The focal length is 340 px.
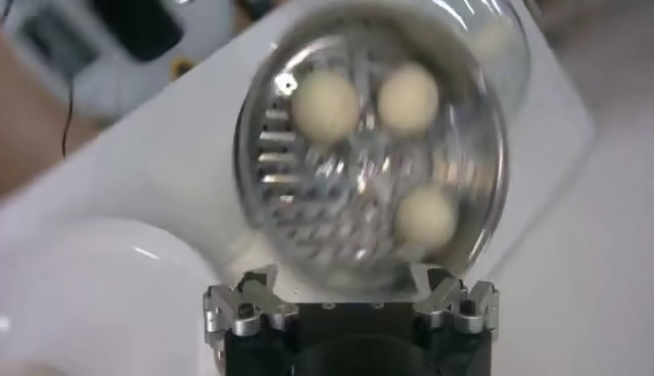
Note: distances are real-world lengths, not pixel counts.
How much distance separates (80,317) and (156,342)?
9.6 cm

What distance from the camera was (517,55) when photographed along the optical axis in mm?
648

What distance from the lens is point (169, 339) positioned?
443mm

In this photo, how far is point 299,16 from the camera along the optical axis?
528mm

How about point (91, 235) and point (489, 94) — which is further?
point (91, 235)

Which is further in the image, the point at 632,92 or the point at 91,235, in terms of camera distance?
the point at 632,92

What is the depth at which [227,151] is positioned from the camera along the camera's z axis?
0.486m

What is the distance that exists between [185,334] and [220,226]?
0.490 ft

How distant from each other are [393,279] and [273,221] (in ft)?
0.466

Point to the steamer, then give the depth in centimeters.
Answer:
(480, 153), 40.1 centimeters

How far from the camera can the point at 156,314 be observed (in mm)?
440

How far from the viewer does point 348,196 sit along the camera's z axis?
383 mm

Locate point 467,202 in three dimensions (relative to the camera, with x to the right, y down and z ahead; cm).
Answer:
(16.1, 1.3, 39.9)

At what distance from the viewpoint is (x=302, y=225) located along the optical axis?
367 millimetres

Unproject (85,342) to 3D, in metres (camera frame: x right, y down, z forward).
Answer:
(-0.305, 0.187, 0.417)

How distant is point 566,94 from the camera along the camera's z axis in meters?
0.679

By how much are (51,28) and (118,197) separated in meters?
0.755

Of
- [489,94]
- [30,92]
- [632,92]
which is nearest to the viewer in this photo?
[489,94]
